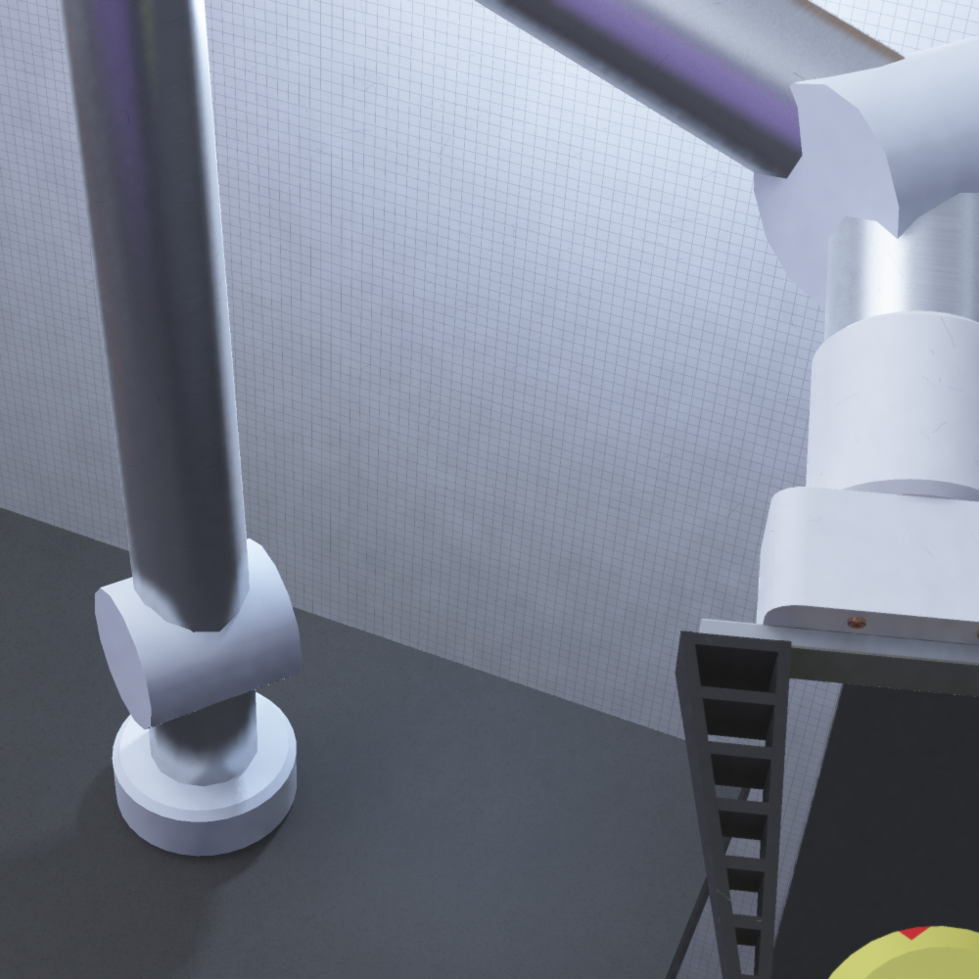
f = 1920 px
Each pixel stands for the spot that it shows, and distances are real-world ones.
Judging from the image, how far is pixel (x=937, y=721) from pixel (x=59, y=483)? Somewhere around 99.6 centimeters.
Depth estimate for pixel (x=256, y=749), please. Looks like 97.7 centimeters.
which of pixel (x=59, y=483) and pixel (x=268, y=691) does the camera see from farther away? Farther: pixel (x=59, y=483)
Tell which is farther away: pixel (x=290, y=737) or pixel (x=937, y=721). Pixel (x=937, y=721) is deeper.
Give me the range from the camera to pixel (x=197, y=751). About 94.4 centimeters from the camera.
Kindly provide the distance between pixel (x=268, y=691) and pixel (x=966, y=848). Straight line: 111.9 centimeters.
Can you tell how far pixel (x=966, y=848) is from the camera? Looks like 196.2 centimeters.
